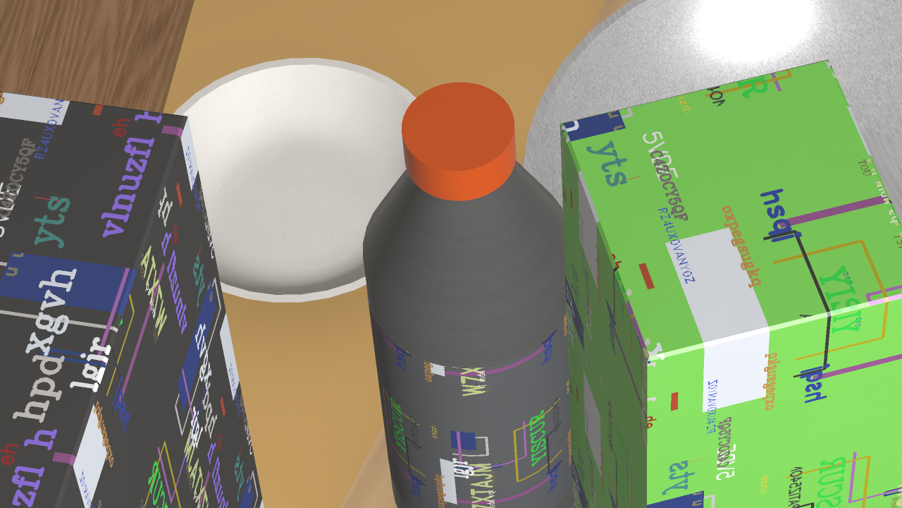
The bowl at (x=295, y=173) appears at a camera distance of 1011 mm.
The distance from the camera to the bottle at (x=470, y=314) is 819 mm.
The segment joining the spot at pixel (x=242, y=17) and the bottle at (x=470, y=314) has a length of 271 mm.
